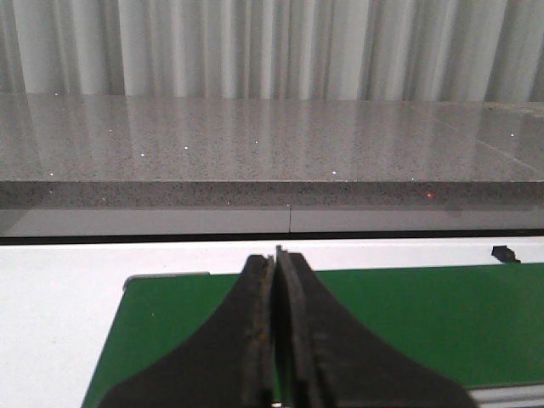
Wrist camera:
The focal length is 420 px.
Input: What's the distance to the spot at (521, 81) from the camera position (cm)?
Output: 122cm
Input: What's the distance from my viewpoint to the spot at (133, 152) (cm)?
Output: 67cm
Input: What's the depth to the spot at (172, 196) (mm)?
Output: 577mm
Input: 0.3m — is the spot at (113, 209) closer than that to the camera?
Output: nope
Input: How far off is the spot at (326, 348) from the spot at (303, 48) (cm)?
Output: 109cm
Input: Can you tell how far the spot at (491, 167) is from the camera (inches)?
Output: 26in
